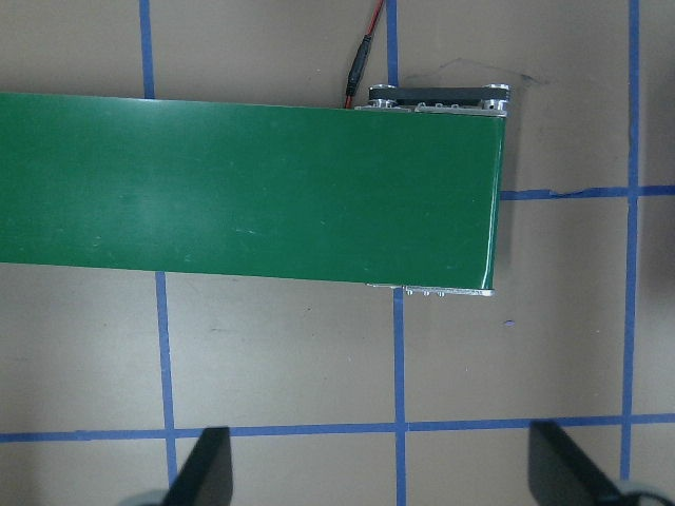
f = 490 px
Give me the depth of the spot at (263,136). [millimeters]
I'd say 422 millimeters.
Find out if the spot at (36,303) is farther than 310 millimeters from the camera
Yes
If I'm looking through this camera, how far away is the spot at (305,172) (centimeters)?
About 42.4 centimeters from the camera.
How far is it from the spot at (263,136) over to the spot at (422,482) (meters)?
The distance is about 0.395 meters.
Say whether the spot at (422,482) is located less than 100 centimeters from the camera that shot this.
Yes
